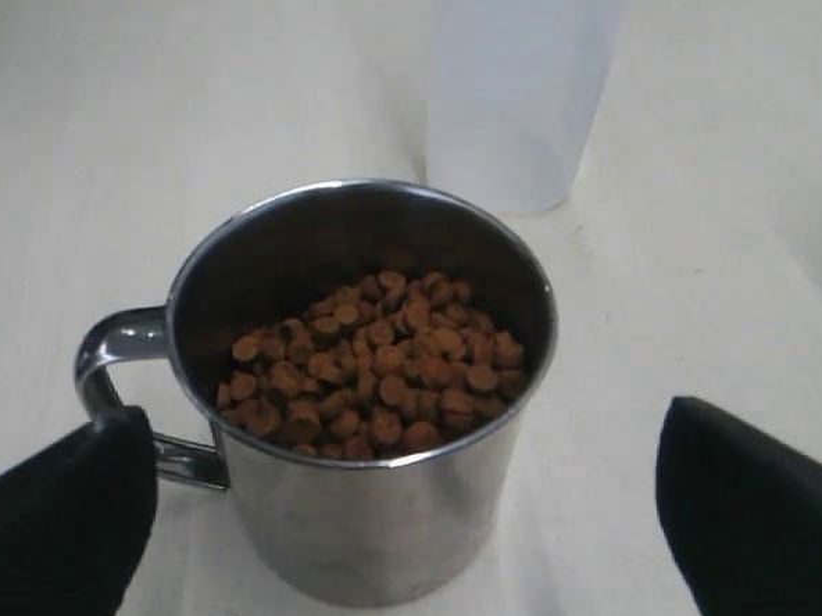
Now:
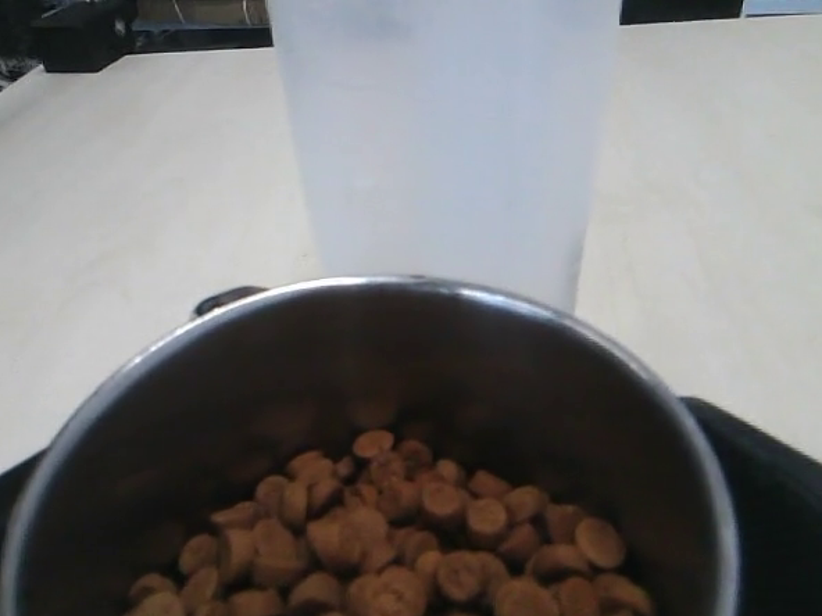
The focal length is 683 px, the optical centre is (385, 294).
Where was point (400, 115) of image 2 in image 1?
out of view
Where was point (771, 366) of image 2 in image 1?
[682, 147]
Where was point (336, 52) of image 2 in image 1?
out of view
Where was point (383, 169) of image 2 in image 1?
[497, 17]
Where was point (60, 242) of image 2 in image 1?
[119, 89]
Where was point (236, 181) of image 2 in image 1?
[245, 30]
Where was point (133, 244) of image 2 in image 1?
[188, 89]
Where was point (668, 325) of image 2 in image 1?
[615, 126]
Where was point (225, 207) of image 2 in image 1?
[249, 54]
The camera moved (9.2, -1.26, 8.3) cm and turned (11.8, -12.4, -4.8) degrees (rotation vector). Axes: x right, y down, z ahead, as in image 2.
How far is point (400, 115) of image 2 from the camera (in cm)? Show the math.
Same point in image 1: out of view, so can't triangulate
Estimated depth ≈ 13.5 cm
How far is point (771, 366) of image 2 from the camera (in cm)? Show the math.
Same point in image 1: (682, 147)
Lens distortion: small
Without the rotation = (682, 147) rotated by (-11.8, 12.4, 4.8) degrees = (878, 315)
Parallax in x = 878 − 771 = 107 px
Pixels from centre = 878 − 385 = 493 px
Depth = (focal length × move right − pixels from centre × move ahead) / parallax = (683 × 9.2 − 493 × 8.3) / 107 = (6283.6 − 4091.9) / 107 = 2191.7 / 107 = 20.5 cm
